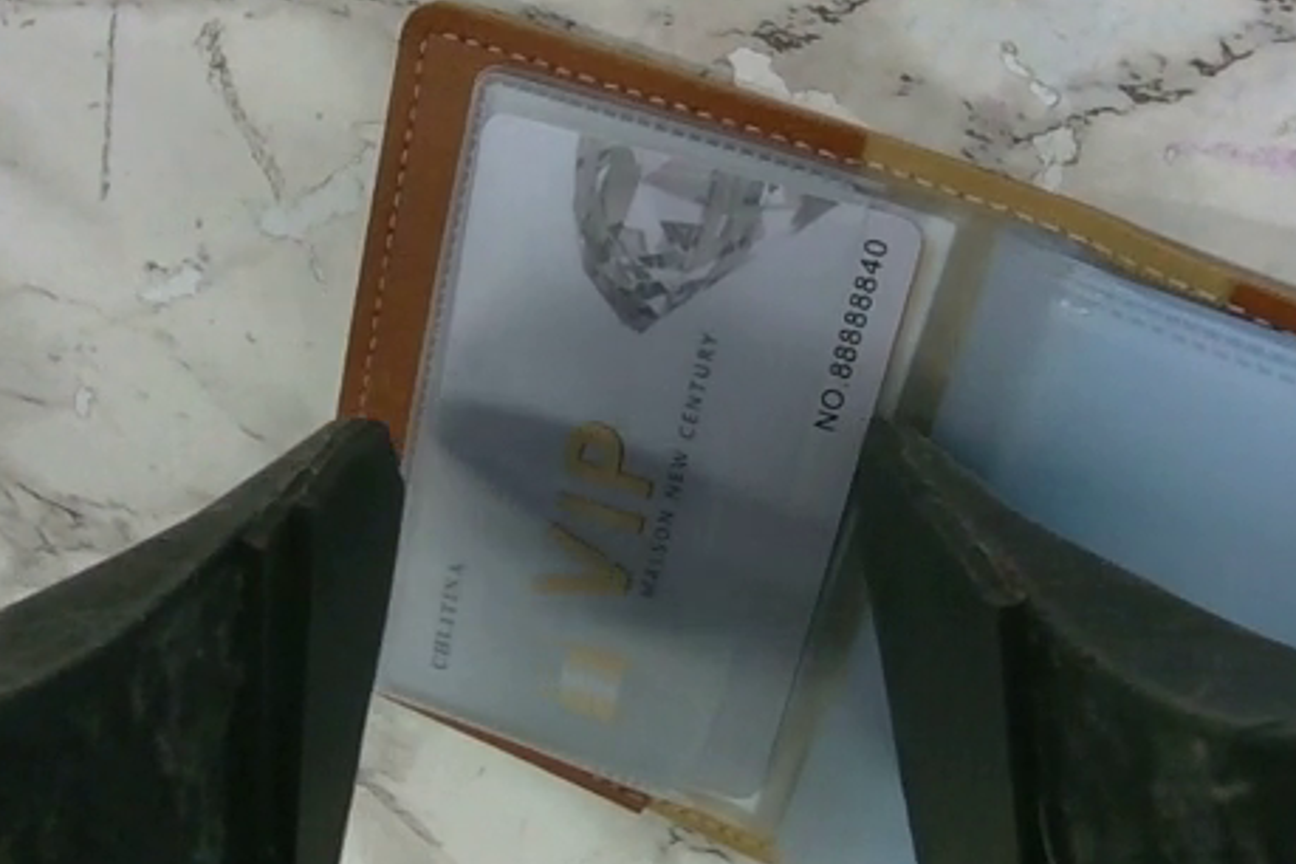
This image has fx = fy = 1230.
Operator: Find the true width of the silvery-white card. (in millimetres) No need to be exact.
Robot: Approximately 52mm.
